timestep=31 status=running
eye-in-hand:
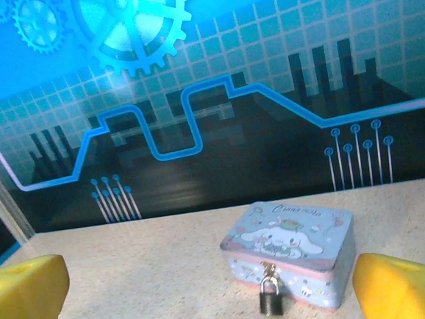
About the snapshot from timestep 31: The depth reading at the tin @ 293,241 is 41.6cm.
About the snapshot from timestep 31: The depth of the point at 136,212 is 78.8cm.
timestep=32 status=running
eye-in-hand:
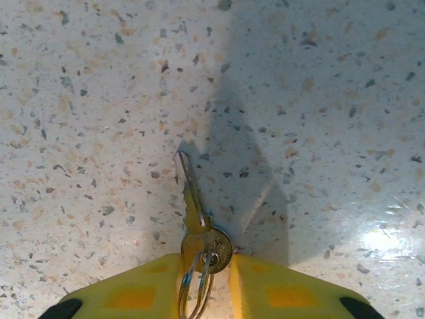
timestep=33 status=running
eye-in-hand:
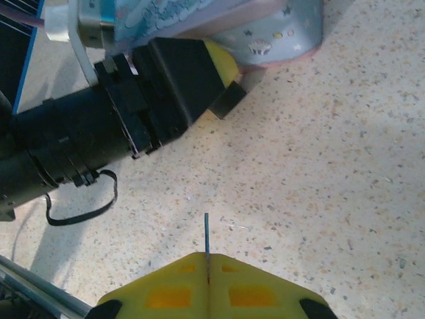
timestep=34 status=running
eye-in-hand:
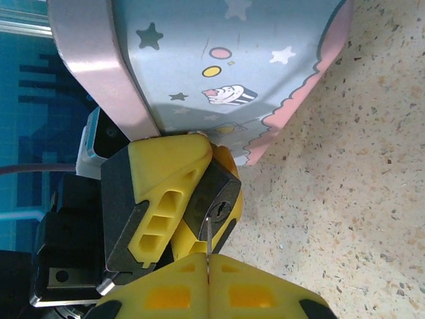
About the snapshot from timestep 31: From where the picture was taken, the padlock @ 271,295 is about 39.9cm away.
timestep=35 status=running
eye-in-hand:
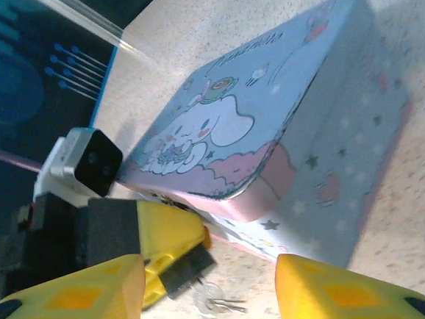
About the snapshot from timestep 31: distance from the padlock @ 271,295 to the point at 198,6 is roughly 50.8cm
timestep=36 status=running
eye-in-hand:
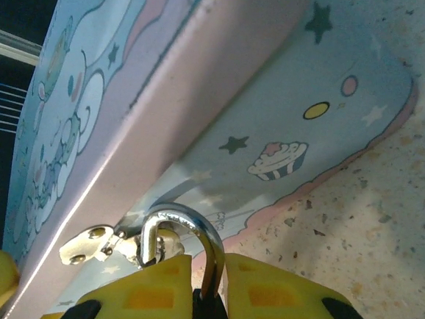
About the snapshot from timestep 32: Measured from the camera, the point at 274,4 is 7.5cm away.
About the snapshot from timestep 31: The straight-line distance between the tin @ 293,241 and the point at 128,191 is 48.5cm.
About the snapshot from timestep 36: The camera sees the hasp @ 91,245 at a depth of 8.0cm.
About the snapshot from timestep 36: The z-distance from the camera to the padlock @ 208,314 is 7.6cm.
